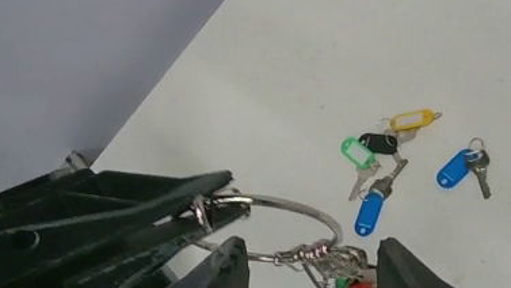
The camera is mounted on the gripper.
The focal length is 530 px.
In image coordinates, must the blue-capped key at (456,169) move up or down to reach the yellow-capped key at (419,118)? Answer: up
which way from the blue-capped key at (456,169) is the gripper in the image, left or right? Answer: left
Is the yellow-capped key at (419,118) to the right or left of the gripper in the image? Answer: right
